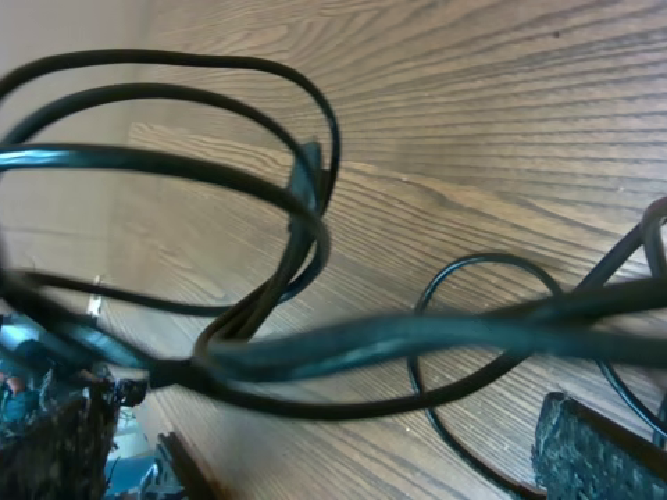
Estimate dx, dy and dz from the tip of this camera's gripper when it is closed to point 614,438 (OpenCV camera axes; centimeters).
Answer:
(4.5, -0.4, -2.3)

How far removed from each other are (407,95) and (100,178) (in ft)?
2.235

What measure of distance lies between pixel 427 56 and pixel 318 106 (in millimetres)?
115

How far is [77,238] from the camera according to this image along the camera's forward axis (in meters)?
0.804

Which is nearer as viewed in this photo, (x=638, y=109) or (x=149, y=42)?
(x=638, y=109)

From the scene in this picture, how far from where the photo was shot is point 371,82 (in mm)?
346

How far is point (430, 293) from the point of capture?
290 mm

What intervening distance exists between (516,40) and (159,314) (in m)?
0.547

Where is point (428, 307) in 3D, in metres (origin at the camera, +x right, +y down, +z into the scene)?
(0.061, 0.037, 0.291)

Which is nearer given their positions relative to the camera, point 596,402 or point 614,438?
point 614,438

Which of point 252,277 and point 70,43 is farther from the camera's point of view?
point 70,43

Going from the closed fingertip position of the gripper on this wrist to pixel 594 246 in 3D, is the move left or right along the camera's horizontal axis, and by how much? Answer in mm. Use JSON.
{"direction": "right", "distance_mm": 128}

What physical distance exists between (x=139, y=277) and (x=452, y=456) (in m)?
0.572

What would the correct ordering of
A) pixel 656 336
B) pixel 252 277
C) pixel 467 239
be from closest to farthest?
pixel 656 336
pixel 467 239
pixel 252 277

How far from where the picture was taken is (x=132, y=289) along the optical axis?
0.720 m

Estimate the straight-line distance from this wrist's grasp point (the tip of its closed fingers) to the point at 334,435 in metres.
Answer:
0.275

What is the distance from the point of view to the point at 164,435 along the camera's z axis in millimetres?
563

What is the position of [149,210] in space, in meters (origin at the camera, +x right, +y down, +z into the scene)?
(-0.282, -0.060, 0.687)

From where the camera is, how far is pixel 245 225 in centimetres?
46.9

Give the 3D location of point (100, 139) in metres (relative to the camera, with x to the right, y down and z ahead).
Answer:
(-0.413, -0.196, 0.794)

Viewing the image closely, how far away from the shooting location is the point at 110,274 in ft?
2.688

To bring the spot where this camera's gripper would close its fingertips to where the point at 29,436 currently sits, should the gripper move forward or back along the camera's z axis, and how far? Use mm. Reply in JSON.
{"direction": "back", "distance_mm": 25}

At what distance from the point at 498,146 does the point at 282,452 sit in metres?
0.304

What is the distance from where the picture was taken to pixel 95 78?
2.513 ft

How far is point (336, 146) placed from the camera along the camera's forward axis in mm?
363

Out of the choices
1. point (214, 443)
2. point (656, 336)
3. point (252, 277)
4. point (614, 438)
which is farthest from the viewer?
point (214, 443)

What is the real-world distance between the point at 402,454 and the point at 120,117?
76.3 cm
